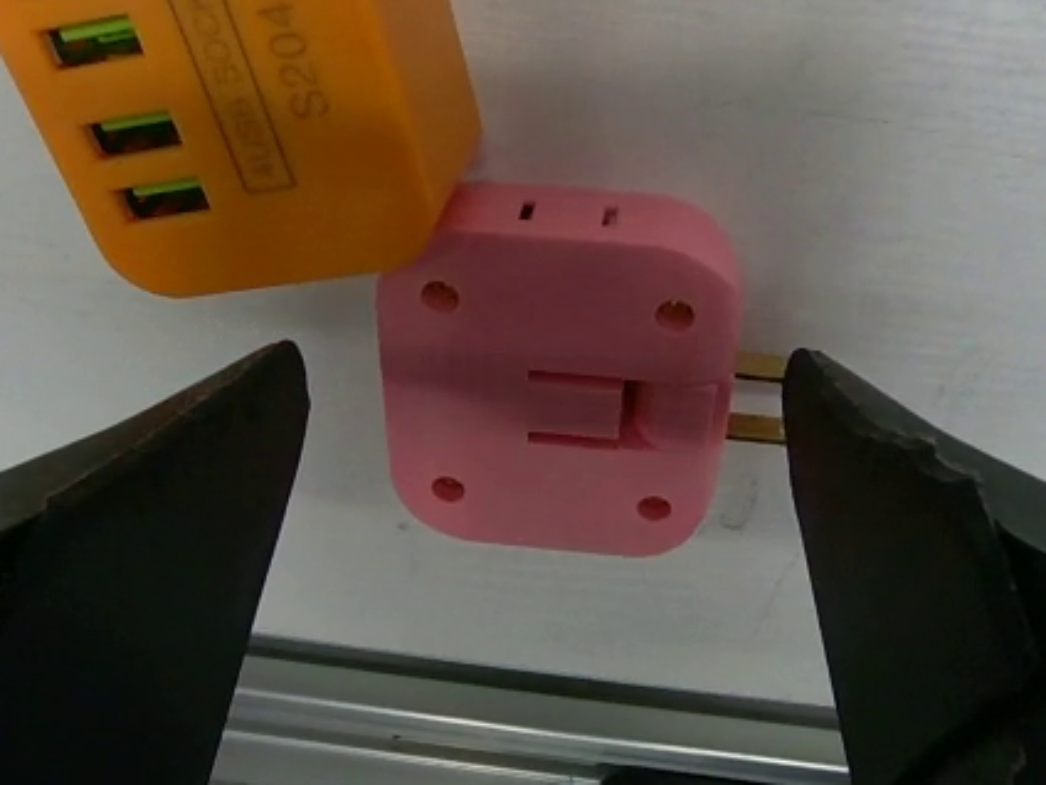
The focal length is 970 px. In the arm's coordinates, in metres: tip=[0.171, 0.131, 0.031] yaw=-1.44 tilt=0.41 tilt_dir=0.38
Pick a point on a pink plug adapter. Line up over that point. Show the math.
Pink plug adapter: pixel (558, 336)
Where the gripper would land: (545, 362)
Offset right in the image ≈ 0.003 m
Offset up in the image ≈ 0.005 m
Image right, in the arm's axes = (cos(yaw), sin(yaw)) = (cos(-1.44), sin(-1.44)) = (0.130, -0.991)
Image up, in the arm's axes = (-sin(yaw), cos(yaw)) = (0.991, 0.130)
Move = offset right × image right + offset up × image up = 0.003 × (0.130, -0.991) + 0.005 × (0.991, 0.130) = (0.005, -0.002) m
Target = tip + move = (0.171, 0.131) + (0.005, -0.002) = (0.176, 0.129) m
Length of the move = √(0.005² + (-0.002)²) = 0.005 m
Lined up before the move (within 0.02 m)? 0.005 < 0.02, so yes
